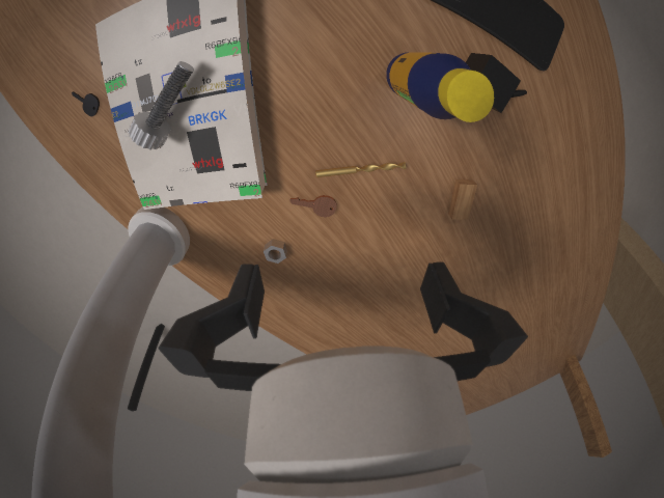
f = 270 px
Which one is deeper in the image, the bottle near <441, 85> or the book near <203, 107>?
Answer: Looks like the book.
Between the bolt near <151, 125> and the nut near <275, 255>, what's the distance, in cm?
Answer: About 21.3 centimeters apart.
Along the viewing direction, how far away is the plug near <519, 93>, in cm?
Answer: About 20.7 centimeters.
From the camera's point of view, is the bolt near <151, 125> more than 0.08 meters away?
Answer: yes
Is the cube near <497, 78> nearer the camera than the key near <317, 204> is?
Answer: yes
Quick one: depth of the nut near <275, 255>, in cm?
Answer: I'd estimate 34.3 centimeters.
